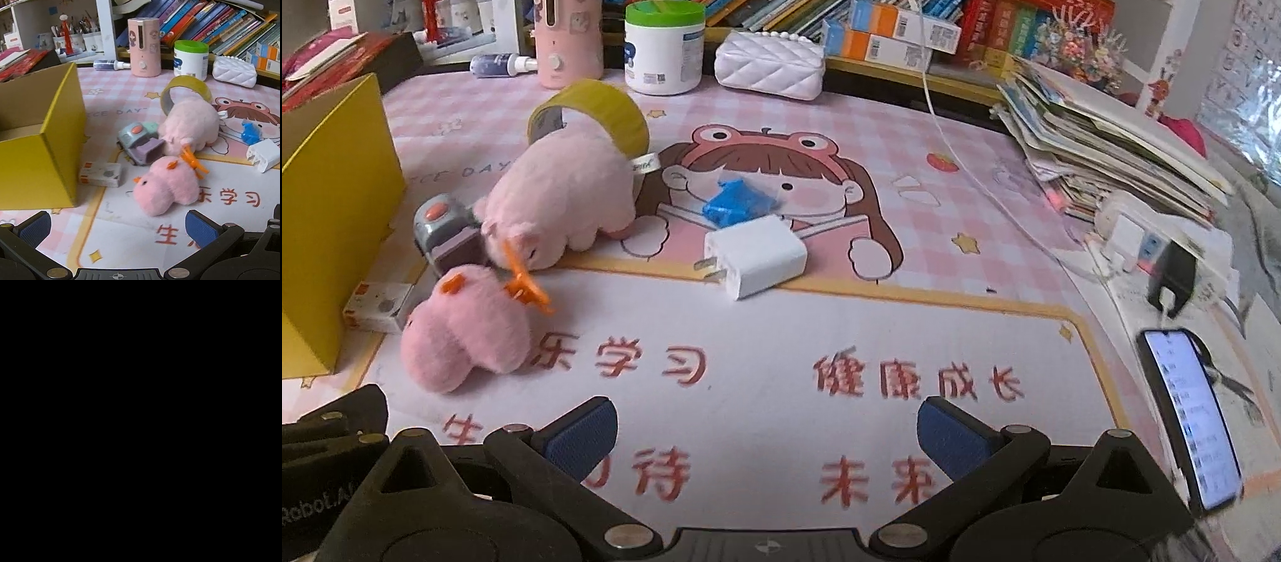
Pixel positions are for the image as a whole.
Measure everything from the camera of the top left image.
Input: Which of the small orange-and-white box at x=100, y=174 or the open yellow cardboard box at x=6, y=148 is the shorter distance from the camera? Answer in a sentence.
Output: Of the two, the small orange-and-white box at x=100, y=174 and the open yellow cardboard box at x=6, y=148, the one nearest the camera is the open yellow cardboard box.
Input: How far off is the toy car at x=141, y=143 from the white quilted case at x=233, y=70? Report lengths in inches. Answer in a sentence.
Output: The real-world distance between the white quilted case at x=233, y=70 and the toy car at x=141, y=143 is approximately 14.7 inches.
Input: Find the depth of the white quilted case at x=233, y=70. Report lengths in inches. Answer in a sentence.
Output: The white quilted case at x=233, y=70 sits 17.2 inches from the camera.
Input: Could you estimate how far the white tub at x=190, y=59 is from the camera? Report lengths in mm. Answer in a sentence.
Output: Measured from the camera, the white tub at x=190, y=59 is 442 millimeters away.
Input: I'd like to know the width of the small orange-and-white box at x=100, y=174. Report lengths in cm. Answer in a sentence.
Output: To grasp the small orange-and-white box at x=100, y=174, the gripper must open about 3.3 centimeters.
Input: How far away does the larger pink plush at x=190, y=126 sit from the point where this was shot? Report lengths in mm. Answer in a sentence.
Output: The larger pink plush at x=190, y=126 is at a depth of 258 millimeters.
